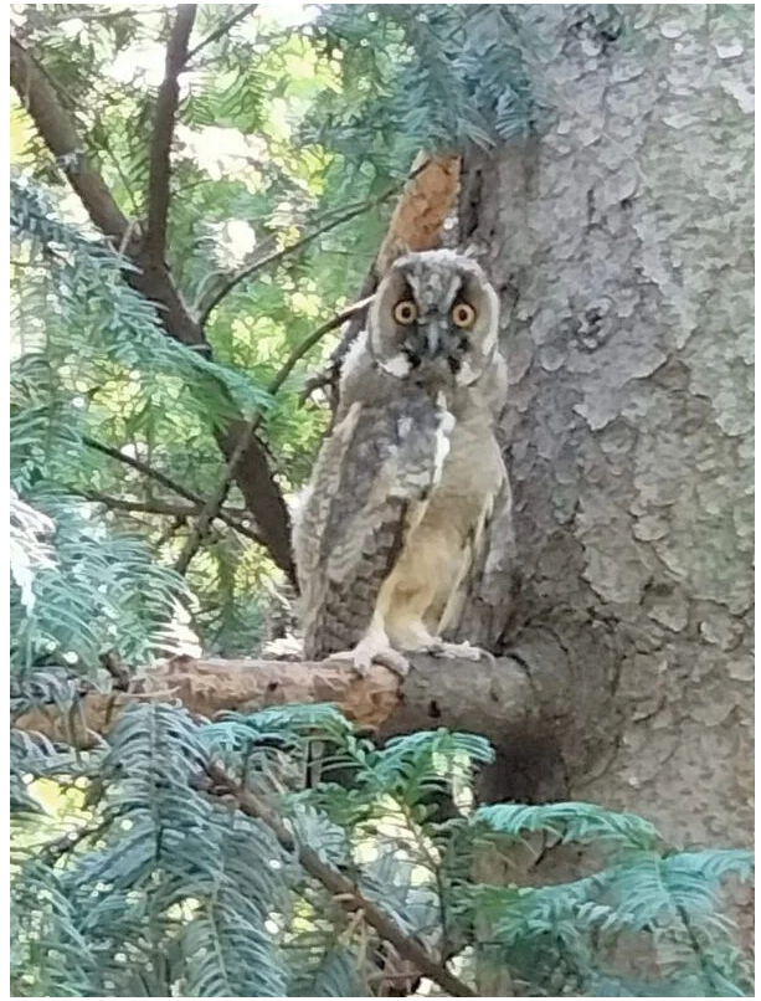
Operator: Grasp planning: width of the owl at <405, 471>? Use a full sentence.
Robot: The physical width of the owl at <405, 471> comes out to 0.14 m.
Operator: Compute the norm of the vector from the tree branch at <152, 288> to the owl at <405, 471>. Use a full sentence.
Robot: Measured point to point, the tree branch at <152, 288> and the owl at <405, 471> are 0.22 m apart.
